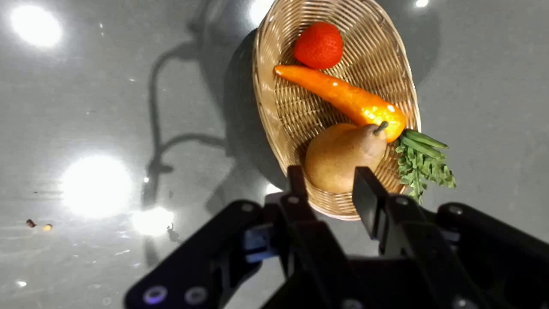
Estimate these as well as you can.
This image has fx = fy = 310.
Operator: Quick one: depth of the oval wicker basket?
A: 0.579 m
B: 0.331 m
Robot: B
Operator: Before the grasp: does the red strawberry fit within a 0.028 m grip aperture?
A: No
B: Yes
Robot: A
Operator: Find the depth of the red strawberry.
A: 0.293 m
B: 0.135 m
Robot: A
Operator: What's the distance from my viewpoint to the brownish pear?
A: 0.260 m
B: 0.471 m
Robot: A
